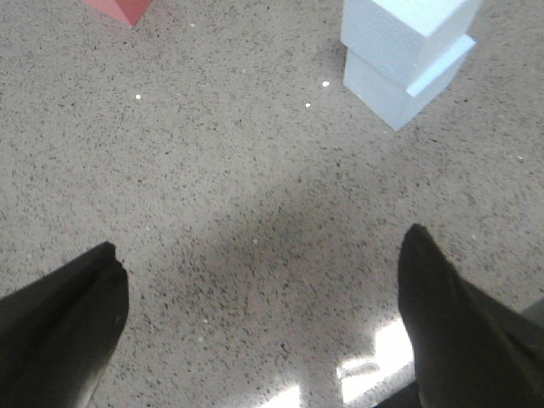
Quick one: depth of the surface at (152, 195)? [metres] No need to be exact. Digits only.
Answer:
0.34
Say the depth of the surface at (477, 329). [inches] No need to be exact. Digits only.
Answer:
3
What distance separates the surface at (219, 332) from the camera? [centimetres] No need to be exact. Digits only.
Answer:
30
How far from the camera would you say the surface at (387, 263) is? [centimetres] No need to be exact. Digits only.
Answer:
31
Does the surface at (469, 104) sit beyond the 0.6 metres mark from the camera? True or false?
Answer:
false
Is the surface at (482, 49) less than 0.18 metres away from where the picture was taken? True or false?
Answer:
false
